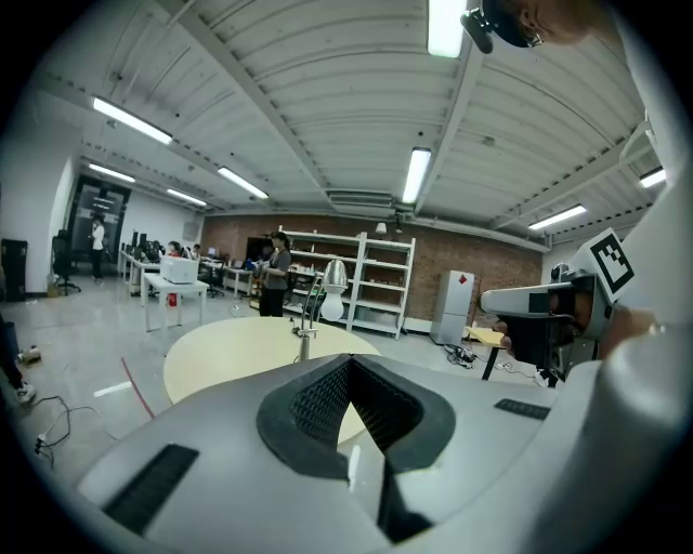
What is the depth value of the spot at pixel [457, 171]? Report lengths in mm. Somewhere near 1899 millimeters.
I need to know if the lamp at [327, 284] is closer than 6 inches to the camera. no
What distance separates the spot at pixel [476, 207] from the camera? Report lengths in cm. Somewhere near 268.0 centimeters.
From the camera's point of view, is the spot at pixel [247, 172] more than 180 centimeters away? yes
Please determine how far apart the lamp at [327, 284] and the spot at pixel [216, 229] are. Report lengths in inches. It comes to 261.5 inches.
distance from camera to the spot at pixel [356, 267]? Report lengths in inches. 123.0 inches.
